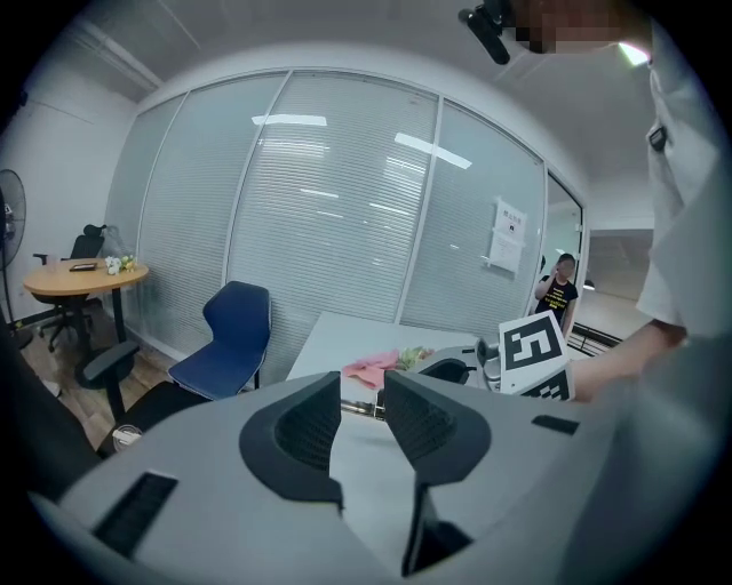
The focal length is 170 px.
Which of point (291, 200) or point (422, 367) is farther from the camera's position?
point (291, 200)

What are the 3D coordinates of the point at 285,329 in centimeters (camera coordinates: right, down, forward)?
(-47.7, 24.5, 97.5)

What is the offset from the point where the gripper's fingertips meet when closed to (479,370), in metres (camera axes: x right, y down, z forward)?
(0.121, 0.038, 0.052)

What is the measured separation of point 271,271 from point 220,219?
0.486m

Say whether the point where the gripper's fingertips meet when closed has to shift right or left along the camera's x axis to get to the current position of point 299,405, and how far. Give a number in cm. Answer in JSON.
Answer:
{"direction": "left", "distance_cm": 3.9}

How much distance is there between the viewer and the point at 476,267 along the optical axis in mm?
1009

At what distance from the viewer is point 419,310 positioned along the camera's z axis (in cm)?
102.4

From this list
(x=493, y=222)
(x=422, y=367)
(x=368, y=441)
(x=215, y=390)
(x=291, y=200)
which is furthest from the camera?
(x=493, y=222)

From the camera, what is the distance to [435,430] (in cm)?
6.0

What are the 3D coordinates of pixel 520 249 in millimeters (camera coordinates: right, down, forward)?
(1163, -295, 1009)

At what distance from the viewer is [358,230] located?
3.002 feet

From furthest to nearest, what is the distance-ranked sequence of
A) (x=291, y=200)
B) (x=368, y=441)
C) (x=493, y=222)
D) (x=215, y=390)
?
(x=493, y=222), (x=291, y=200), (x=215, y=390), (x=368, y=441)

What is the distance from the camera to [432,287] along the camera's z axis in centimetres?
100.7

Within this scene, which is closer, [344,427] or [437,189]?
[344,427]

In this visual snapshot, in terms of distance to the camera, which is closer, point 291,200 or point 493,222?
point 291,200

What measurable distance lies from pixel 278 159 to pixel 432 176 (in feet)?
3.012

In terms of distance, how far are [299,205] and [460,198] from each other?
968 millimetres

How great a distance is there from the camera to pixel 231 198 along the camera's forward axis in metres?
0.818

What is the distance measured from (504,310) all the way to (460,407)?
1.447m

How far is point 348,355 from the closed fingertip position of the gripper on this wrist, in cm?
48.8

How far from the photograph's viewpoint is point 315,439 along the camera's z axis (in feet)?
0.249

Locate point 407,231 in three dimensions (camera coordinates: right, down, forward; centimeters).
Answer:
(24.5, -32.9, 93.6)

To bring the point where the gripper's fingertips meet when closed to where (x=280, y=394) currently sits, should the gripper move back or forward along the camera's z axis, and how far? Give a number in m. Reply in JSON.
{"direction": "back", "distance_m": 0.037}

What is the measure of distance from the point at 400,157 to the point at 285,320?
118.8 centimetres

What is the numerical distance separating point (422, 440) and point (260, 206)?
1141 millimetres

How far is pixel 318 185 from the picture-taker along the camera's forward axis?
85.6cm

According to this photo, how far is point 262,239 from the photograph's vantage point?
0.880m
